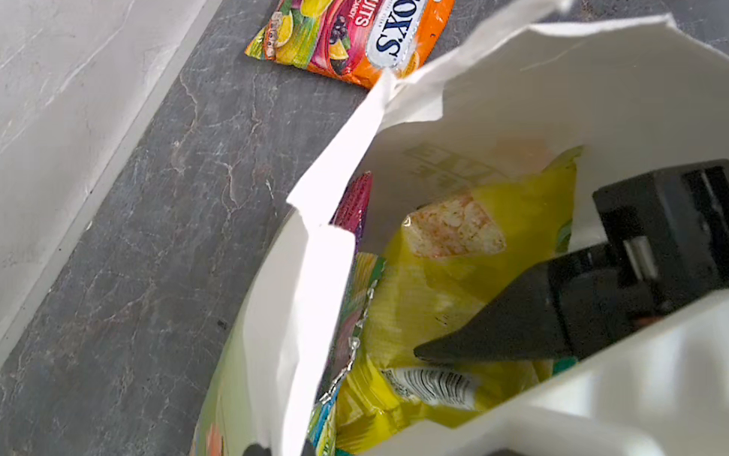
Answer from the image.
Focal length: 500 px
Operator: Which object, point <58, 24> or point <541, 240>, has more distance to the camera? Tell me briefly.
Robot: Of point <58, 24> and point <541, 240>, the more distant from the viewpoint is point <58, 24>.
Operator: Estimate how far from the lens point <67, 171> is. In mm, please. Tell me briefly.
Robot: Seen from the camera, point <67, 171> lies at a depth of 433 millimetres.
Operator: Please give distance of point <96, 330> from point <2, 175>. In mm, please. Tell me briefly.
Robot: In the real scene, point <96, 330> and point <2, 175> are separated by 146 millimetres, point to point.
